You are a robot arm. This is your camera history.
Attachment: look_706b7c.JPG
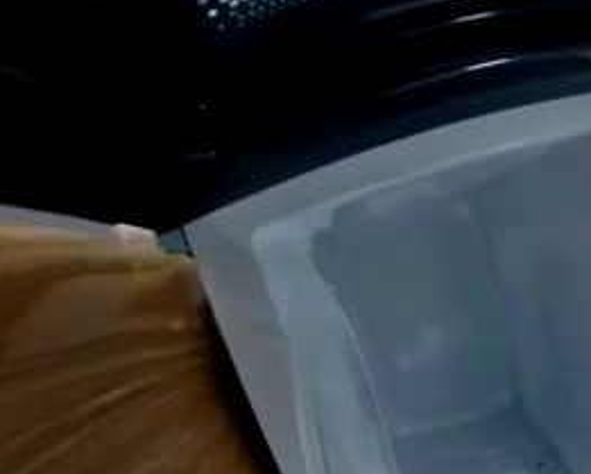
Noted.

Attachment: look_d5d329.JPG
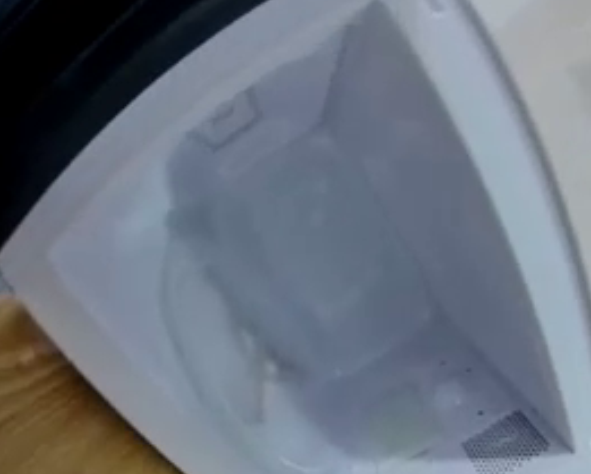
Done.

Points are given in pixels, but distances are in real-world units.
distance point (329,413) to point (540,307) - 255 millimeters
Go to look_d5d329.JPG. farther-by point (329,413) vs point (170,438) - 179 millimeters
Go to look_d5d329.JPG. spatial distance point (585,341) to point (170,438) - 232 millimeters
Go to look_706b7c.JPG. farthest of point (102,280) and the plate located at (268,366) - the plate located at (268,366)
